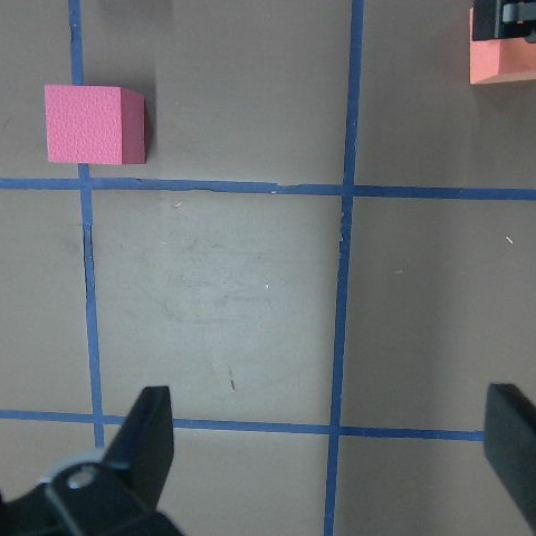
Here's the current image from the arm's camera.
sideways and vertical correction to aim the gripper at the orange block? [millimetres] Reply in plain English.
Getting the TCP in line with the orange block takes 136 millimeters right and 140 millimeters up.
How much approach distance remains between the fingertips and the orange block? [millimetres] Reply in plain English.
Depth-wise, along the approach, the orange block lies in front of the fingers by 263 millimeters.
